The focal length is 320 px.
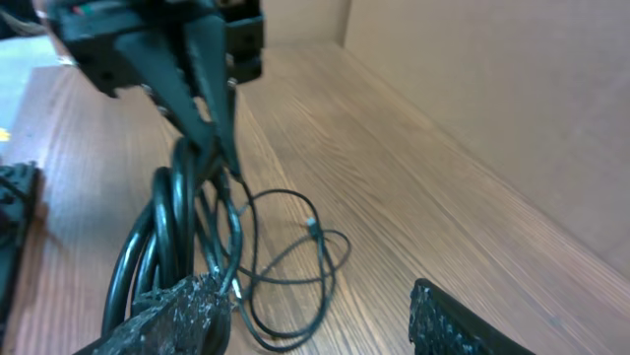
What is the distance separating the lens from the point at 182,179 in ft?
0.387

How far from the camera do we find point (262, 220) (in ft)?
1.558

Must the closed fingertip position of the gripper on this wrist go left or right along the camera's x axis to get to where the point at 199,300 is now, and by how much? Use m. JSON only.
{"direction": "left", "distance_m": 0.030}

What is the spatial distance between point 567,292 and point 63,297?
0.637 m

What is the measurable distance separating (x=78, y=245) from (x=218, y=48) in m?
0.401

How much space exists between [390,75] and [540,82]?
392mm

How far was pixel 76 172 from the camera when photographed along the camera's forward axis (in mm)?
516

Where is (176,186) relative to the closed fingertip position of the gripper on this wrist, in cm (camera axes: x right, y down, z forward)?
(-4.9, -3.1, 2.1)

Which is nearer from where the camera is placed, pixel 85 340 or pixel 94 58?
pixel 94 58

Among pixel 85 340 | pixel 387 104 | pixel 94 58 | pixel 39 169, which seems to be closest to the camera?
pixel 94 58

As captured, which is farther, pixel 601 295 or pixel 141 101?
pixel 141 101

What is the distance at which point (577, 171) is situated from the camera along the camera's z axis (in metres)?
0.490

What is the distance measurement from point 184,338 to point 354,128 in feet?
2.085

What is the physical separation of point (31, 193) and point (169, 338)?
0.539 meters

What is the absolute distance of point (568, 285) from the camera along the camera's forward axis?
440mm

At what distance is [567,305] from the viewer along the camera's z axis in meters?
0.418

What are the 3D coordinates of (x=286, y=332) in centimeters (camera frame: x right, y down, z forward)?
(-2.9, 17.5, 35.7)

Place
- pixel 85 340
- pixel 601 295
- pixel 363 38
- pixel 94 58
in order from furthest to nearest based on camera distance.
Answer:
pixel 363 38 → pixel 601 295 → pixel 85 340 → pixel 94 58

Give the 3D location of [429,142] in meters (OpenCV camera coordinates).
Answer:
(0.247, -0.071, 0.673)

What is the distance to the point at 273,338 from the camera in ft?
1.153

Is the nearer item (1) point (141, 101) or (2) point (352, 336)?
(2) point (352, 336)

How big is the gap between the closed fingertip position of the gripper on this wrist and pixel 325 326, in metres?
0.306

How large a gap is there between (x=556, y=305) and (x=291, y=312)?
0.348 m

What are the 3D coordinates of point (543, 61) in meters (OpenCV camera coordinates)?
(0.367, -0.182, 0.503)

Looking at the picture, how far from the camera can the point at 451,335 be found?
0.068m

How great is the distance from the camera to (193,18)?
153 millimetres

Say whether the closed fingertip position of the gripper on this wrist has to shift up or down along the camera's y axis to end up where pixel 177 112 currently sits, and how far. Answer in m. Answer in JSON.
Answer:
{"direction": "up", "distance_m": 0.064}
